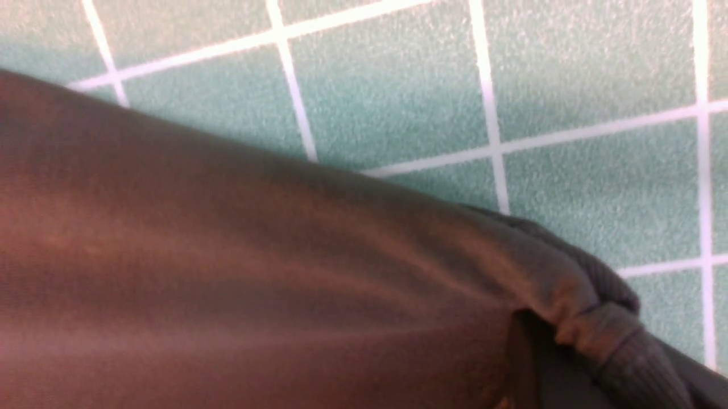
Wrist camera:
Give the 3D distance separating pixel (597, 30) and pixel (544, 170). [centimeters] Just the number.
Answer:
3.3
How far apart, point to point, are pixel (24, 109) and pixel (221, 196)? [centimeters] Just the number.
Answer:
5.4
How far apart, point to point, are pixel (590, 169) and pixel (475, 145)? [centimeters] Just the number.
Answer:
2.7
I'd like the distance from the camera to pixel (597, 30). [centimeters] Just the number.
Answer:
11.2
